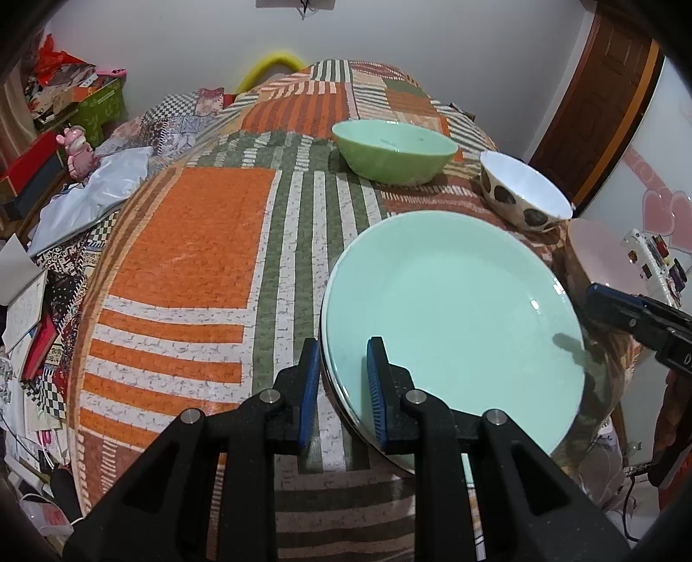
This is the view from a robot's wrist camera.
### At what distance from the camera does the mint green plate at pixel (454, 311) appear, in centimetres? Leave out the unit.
15.3

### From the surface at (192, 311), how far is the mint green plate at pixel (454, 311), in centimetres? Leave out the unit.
17.0

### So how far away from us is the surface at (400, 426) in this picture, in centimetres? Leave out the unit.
6.8

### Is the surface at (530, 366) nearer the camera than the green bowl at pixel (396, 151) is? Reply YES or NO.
YES

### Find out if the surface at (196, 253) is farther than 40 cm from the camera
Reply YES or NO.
NO

